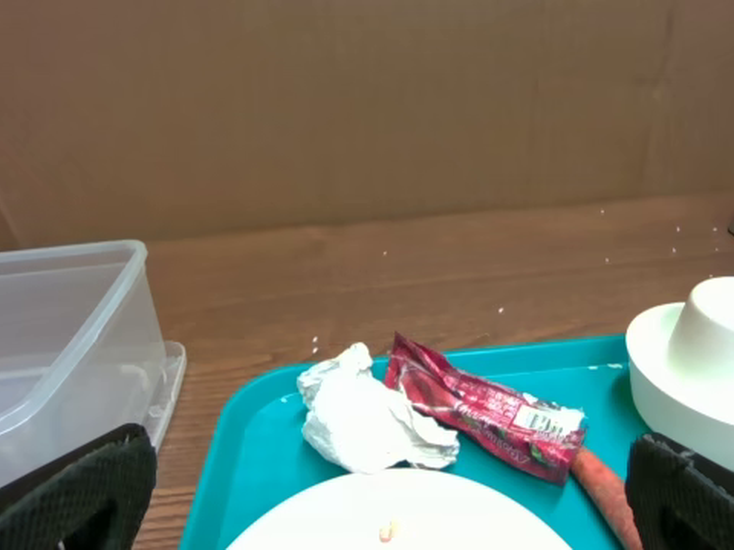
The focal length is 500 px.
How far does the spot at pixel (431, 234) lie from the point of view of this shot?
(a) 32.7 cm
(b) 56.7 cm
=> (b)
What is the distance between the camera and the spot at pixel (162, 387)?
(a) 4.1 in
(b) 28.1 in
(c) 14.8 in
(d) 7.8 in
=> (c)
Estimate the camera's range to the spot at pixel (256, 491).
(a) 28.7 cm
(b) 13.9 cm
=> (a)
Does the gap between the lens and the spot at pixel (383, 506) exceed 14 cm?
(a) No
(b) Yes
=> (b)
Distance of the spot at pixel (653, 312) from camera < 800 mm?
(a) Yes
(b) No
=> (a)
